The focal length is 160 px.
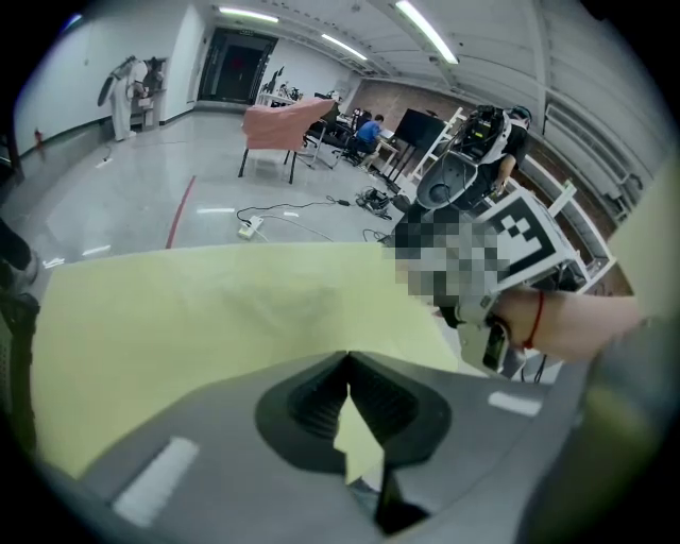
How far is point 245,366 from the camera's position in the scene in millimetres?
198

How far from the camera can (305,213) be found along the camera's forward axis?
4.027 ft

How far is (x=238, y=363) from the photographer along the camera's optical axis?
194mm

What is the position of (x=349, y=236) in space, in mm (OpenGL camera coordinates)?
(31, 297, -1297)

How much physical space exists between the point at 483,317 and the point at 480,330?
27mm

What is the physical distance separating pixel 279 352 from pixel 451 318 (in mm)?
262

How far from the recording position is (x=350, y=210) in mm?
1596

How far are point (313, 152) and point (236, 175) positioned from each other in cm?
191.6

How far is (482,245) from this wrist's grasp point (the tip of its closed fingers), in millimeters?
132

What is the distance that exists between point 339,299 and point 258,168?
1.764 metres

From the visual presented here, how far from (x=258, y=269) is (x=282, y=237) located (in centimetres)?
73.6

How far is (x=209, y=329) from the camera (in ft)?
0.653

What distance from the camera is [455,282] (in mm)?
137

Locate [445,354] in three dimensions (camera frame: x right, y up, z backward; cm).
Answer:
(29.2, -23.9, -39.2)

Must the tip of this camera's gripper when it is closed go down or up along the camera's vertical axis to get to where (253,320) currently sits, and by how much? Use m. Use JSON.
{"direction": "down", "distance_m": 0.027}

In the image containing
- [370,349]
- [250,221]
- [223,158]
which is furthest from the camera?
[223,158]

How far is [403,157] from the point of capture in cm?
293.0

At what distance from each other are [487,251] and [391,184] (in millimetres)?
3651

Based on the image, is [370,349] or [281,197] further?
[281,197]

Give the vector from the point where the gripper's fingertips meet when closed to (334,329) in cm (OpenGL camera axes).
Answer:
(-3.0, -5.9, -19.2)

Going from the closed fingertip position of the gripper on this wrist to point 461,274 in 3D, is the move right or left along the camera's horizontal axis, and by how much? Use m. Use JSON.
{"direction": "right", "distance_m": 0.100}

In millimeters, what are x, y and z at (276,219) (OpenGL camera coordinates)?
(-479, 372, -1041)

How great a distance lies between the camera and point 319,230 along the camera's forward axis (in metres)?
1.175

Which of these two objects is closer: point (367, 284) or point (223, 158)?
point (367, 284)

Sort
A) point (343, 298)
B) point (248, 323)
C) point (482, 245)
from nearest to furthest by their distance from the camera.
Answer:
1. point (482, 245)
2. point (248, 323)
3. point (343, 298)

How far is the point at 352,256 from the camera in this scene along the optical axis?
45.4 centimetres
